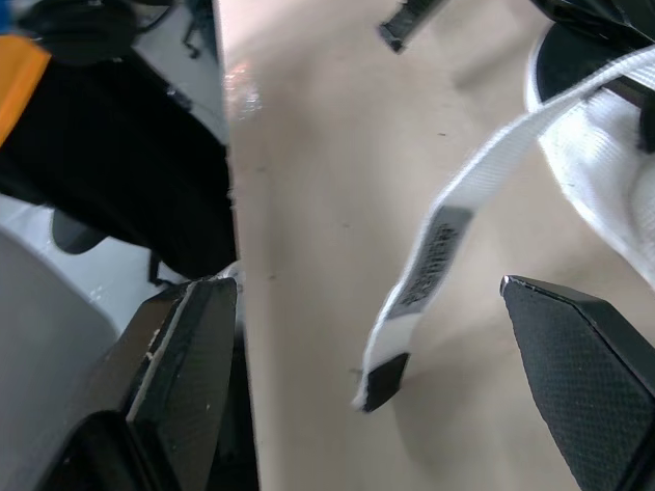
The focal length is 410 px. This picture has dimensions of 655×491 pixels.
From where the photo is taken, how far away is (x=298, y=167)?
0.731 ft

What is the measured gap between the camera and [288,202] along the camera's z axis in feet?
0.70

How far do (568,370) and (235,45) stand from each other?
1.070 feet

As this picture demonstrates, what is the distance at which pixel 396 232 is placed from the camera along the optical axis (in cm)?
17.5

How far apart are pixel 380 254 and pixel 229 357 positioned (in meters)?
0.10

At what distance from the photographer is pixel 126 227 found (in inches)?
31.90

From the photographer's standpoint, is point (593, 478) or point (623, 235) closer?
point (593, 478)

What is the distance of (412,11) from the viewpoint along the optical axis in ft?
0.56

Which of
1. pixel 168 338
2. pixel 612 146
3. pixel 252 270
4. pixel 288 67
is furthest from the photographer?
pixel 288 67

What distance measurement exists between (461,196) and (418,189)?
76mm

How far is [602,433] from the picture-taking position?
65 millimetres

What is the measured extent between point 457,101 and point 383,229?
7.2cm

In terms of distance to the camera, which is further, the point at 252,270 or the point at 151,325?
the point at 252,270

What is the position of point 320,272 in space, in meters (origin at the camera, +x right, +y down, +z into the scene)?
(-0.003, 0.012, 0.185)

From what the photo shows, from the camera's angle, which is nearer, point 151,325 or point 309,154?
point 151,325

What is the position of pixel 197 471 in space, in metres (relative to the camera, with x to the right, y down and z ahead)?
(-0.022, 0.039, 0.069)

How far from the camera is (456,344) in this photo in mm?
142

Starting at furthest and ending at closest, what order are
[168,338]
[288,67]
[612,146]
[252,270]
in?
1. [288,67]
2. [252,270]
3. [612,146]
4. [168,338]

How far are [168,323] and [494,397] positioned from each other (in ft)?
0.35

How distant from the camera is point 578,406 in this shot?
7.2 cm

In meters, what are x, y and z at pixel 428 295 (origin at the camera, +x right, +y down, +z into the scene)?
(0.031, 0.015, 0.124)

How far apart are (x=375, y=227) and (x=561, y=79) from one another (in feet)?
0.29

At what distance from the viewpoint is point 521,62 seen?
0.596 ft
